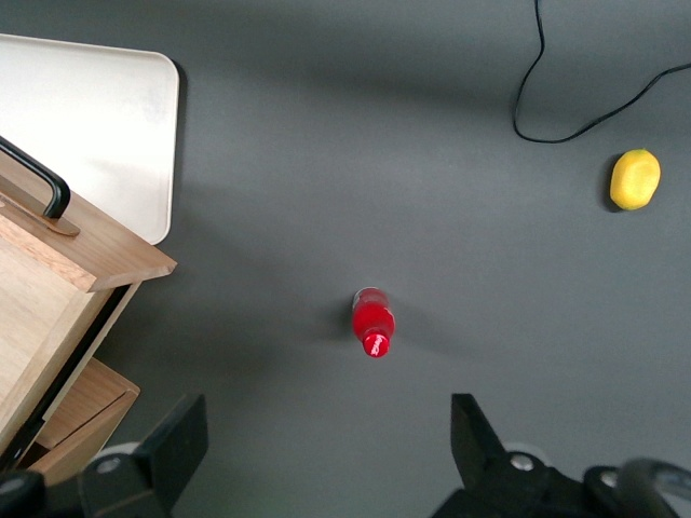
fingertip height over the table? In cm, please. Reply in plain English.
The drop is 45.9 cm.
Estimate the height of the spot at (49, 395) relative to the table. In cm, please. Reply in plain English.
Its height is 24.2 cm.
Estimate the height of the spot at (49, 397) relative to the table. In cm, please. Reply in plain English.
It's 24.1 cm up.
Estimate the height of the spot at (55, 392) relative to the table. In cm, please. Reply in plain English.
It's 23.9 cm up.
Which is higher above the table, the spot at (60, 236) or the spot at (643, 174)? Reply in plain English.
The spot at (60, 236) is higher.
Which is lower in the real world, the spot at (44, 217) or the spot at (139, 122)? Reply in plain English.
The spot at (139, 122) is lower.
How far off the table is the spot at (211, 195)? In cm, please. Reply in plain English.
It's 0.0 cm up.
